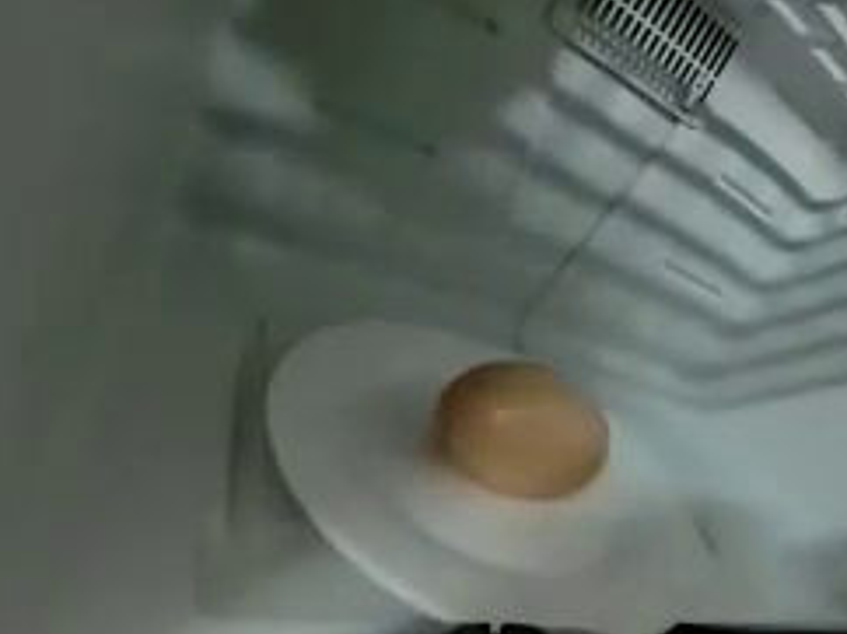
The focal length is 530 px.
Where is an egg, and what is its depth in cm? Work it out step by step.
Pixel: (523, 425)
Edges: (432, 430), (607, 430)
Apparent span = 607 - 432 = 175 px
Actual span ~ 5.4 cm
Distance = focal length * actual span / apparent span = 530 * 5.4 / 175 = 16.4 cm
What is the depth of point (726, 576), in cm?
20.3
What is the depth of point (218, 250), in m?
0.21
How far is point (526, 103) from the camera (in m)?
0.22
